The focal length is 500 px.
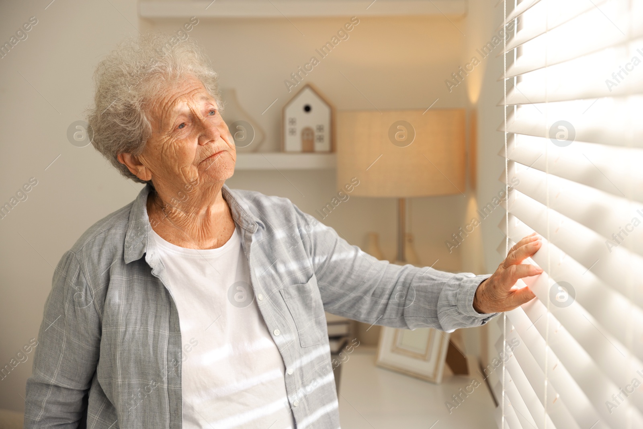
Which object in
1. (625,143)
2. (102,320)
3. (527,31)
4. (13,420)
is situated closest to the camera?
(625,143)

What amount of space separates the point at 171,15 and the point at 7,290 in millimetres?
1433

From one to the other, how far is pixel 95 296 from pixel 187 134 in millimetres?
398

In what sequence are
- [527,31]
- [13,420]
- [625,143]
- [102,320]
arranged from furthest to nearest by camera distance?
[13,420], [102,320], [527,31], [625,143]

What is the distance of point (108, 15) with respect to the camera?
2094 millimetres

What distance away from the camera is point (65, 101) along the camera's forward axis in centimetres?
212

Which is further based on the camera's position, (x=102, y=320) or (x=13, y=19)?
(x=13, y=19)

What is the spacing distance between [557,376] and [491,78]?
3.52ft

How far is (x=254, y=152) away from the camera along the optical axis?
2330mm

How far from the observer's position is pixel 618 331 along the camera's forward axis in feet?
1.95

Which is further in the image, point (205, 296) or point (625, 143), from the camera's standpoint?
point (205, 296)

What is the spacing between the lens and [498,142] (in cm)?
152

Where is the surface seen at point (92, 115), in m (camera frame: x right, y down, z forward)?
(-0.55, -0.24, 1.22)

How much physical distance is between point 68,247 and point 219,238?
1.35 metres

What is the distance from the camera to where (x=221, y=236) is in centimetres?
120

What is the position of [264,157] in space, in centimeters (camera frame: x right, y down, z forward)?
(-25, -25, 220)

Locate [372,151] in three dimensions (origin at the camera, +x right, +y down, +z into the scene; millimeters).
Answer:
(193, -239, 1913)

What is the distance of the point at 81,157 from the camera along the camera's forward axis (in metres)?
2.16

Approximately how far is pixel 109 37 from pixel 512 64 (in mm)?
1734

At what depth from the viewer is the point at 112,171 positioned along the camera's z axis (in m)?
2.15

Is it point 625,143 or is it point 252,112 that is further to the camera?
point 252,112

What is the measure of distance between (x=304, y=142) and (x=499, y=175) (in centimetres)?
101

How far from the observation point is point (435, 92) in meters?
2.31
